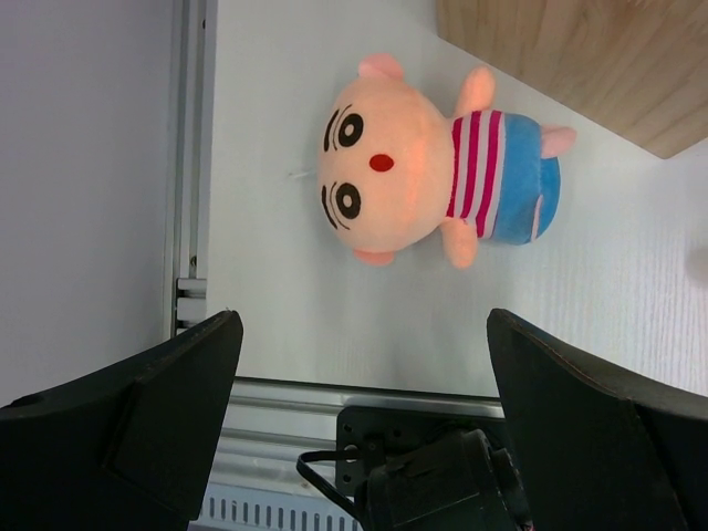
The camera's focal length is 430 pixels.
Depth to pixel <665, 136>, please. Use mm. 291
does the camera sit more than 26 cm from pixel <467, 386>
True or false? True
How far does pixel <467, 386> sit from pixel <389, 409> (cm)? 6.4
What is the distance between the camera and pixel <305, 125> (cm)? 37.6
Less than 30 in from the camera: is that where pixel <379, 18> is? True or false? True
